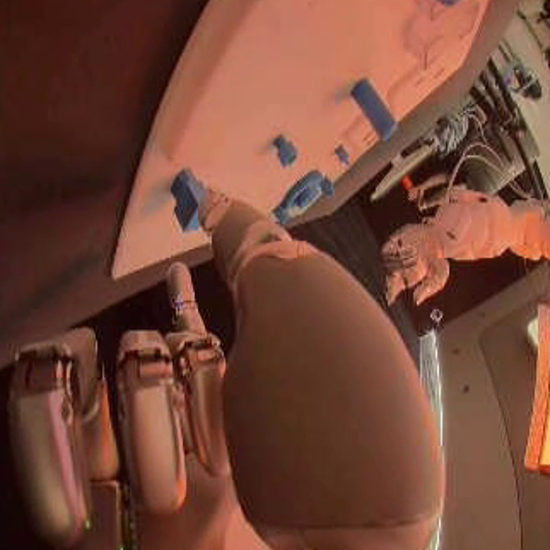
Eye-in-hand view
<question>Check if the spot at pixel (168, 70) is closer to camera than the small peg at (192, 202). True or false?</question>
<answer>true</answer>
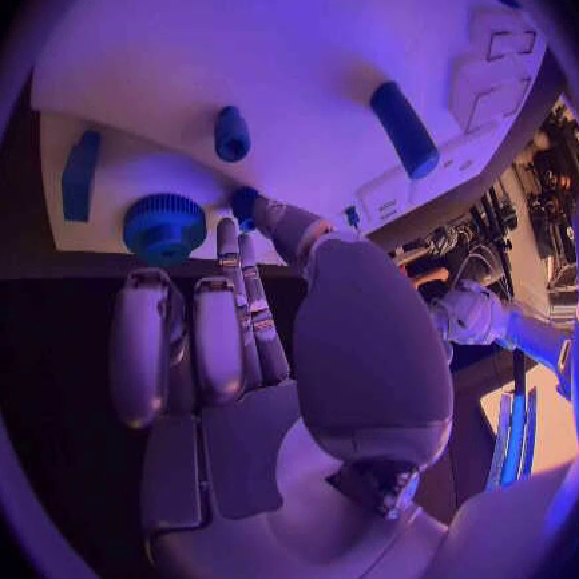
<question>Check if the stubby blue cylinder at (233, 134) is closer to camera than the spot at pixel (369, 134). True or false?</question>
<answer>true</answer>
